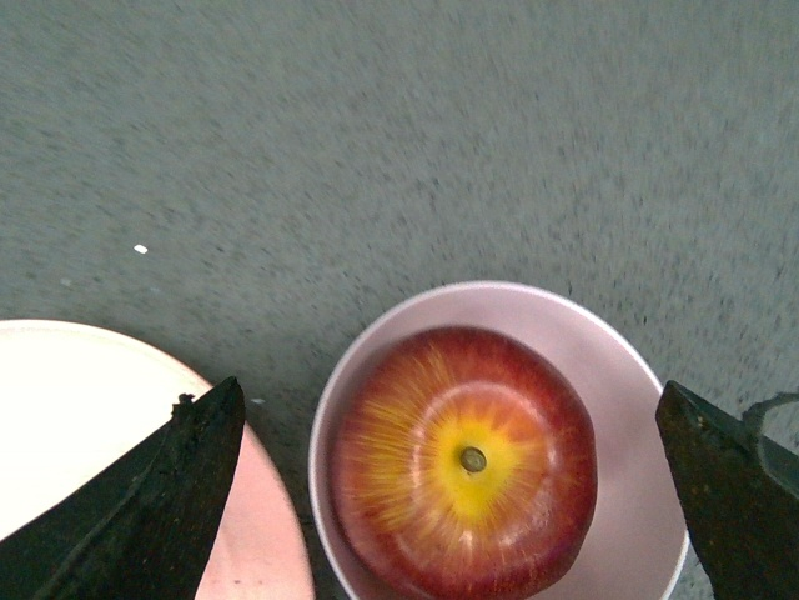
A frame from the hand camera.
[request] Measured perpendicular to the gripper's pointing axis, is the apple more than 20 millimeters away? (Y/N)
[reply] Y
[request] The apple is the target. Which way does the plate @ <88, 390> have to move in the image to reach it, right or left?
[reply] right
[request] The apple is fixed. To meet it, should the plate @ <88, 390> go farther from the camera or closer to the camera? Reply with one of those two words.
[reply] closer
